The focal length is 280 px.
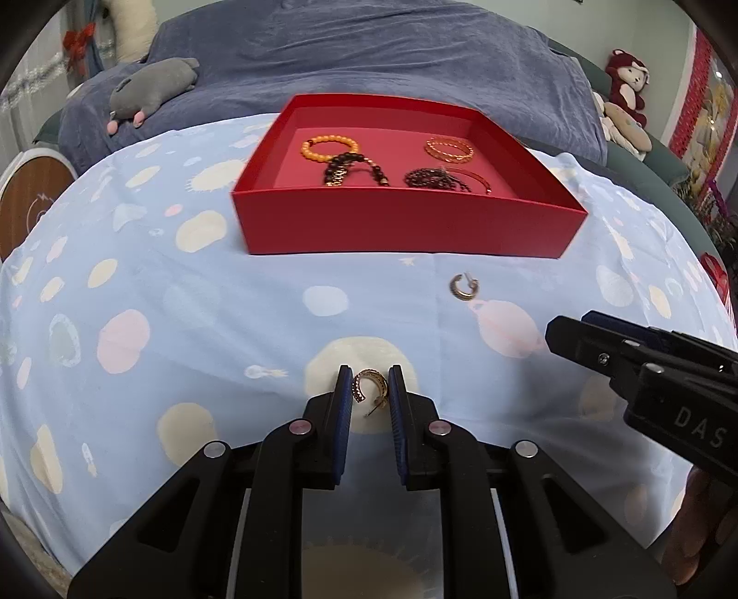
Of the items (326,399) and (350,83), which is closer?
(326,399)

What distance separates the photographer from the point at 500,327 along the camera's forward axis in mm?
153

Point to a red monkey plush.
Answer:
(627, 83)

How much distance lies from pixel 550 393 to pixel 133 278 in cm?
28.0

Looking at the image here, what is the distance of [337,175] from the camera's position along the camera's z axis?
221 millimetres

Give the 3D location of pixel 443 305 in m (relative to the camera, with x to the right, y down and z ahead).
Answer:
(0.043, 0.004, 0.159)

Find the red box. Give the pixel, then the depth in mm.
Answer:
[406, 226], 163 mm

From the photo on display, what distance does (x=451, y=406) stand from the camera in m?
0.123

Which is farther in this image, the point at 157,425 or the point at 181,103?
the point at 181,103

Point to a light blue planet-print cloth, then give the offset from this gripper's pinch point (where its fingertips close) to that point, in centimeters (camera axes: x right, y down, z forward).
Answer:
(139, 286), offset (-15.9, -4.4, 1.8)

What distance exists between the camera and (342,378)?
110 mm

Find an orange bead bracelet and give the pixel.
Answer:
(329, 148)

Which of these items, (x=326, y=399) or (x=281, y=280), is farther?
(x=281, y=280)

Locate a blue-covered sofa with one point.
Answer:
(369, 51)

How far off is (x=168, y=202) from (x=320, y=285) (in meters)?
0.190

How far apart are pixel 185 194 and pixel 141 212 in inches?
1.98

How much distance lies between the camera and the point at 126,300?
14.1 centimetres

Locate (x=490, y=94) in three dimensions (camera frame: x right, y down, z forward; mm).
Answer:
(472, -799, 819)

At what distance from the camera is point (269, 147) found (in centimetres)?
19.9

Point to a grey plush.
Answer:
(152, 88)

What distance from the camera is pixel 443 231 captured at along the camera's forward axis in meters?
0.168

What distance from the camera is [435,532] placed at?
0.284ft

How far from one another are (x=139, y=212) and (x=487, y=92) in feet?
3.912
